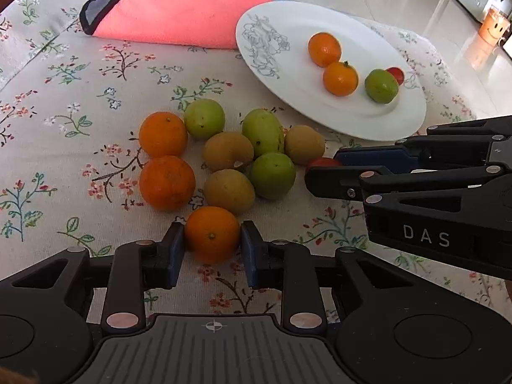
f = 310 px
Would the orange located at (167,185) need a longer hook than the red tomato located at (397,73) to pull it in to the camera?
no
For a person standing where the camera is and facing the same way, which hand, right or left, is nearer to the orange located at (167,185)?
left
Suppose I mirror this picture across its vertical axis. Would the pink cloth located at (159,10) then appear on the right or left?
right
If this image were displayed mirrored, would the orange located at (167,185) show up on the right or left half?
right
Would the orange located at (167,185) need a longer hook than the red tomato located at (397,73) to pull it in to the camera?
no
